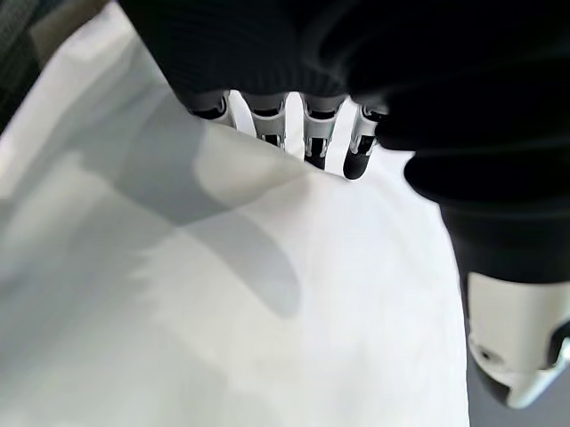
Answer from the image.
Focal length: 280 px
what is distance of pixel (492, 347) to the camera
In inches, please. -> 3.2 in.
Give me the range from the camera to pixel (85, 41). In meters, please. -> Depth: 0.137 m.
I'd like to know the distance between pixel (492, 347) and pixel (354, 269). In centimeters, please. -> It's about 8.7 cm.
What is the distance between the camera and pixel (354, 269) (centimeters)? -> It's roughly 16.4 cm from the lens.
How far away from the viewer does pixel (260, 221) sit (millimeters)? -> 146 mm or so.
